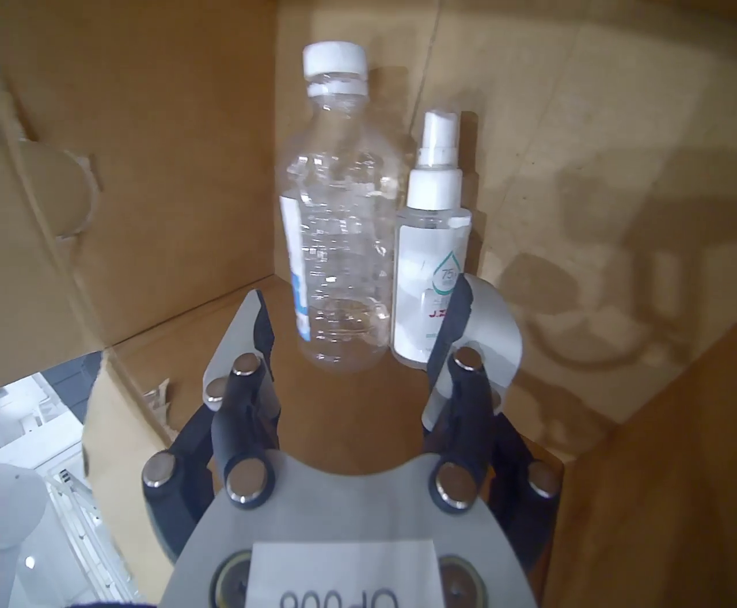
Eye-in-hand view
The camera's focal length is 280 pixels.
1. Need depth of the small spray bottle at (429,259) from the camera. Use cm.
14.3
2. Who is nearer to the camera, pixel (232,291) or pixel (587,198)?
pixel (587,198)
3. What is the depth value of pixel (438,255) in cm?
14.1
